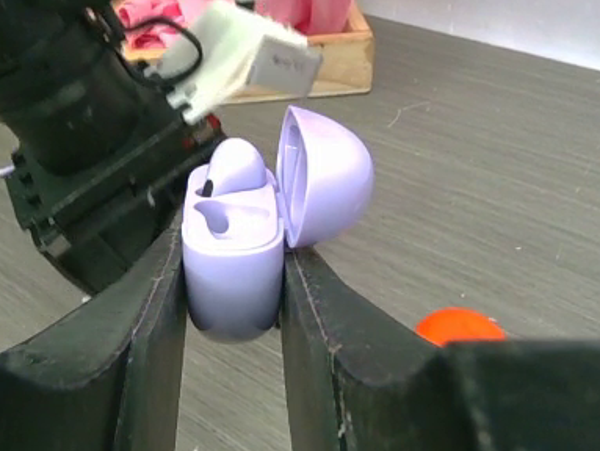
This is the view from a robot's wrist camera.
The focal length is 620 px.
distance from camera to the open lilac charging case at (229, 237):
12 cm
the surface at (307, 321) observed depth:
9 cm
nearest pick (the surface at (193, 115), the surface at (389, 97)):
the surface at (193, 115)
